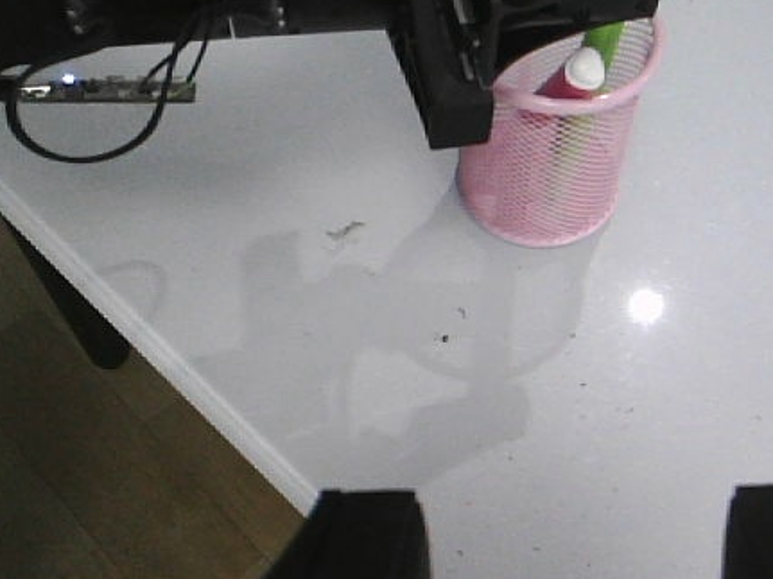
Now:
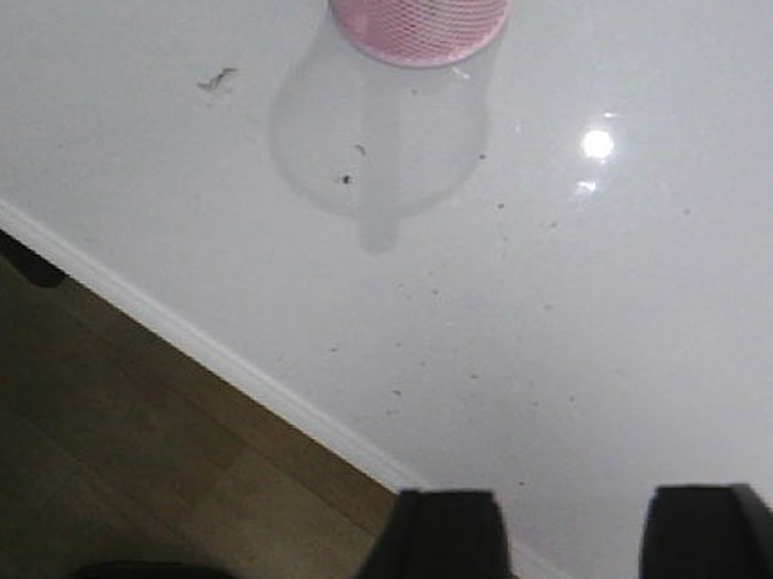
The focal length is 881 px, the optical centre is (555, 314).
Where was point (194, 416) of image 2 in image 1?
[217, 519]
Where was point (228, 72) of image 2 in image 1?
[356, 225]
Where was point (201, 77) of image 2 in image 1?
[331, 227]
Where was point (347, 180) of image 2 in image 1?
[444, 339]
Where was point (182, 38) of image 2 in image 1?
[320, 189]
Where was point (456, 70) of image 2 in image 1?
[558, 253]
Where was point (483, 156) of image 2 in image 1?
[572, 335]
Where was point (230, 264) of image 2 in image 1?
[325, 400]
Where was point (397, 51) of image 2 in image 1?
[509, 229]
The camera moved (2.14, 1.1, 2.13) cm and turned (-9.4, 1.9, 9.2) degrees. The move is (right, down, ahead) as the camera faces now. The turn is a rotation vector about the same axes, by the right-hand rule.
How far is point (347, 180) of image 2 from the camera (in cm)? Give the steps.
Match in image 1: (444, 339)
Lens distortion: small
With the camera's turn undone = (444, 339) rotated by (9.4, -1.9, -9.2) degrees = (407, 214)
Parallax in x = 407 - 347 = 60 px
Pixels from centre = 407 - 555 = -148 px
Depth = (focal length * move right - pixels from centre * move ahead) / parallax = (881 * 2.14 - (-148) * 2.13) / 60 = (1885.34 - (-315.24)) / 60 = 2200.58 / 60 = 36.7 cm
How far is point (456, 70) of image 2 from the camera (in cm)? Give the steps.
Match in image 1: (558, 253)
Lens distortion: small
With the camera's turn undone = (558, 253) rotated by (9.4, -1.9, -9.2) degrees = (507, 108)
Parallax in x = 507 - 456 = 51 px
Pixels from centre = 507 - 555 = -48 px
Depth = (focal length * move right - pixels from centre * move ahead) / parallax = (881 * 2.14 - (-48) * 2.13) / 51 = (1885.34 - (-102.24)) / 51 = 1987.58 / 51 = 39.0 cm
